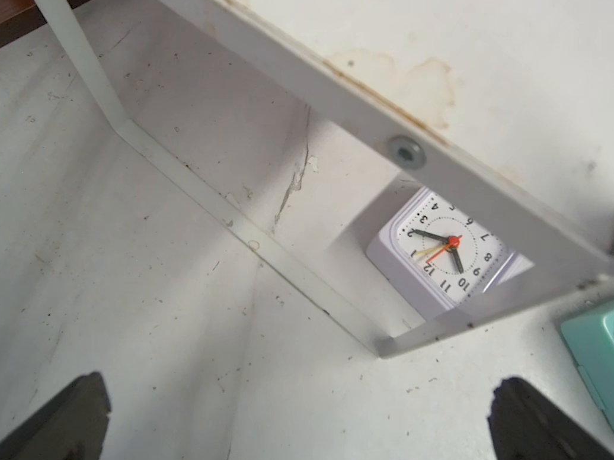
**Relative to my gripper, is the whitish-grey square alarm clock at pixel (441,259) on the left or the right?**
right

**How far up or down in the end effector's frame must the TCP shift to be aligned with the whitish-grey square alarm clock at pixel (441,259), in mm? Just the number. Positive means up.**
-51

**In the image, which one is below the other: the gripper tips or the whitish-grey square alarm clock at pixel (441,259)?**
the gripper tips

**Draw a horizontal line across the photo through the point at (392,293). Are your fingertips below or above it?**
below

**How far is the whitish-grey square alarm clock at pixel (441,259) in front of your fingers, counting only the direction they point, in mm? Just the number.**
115

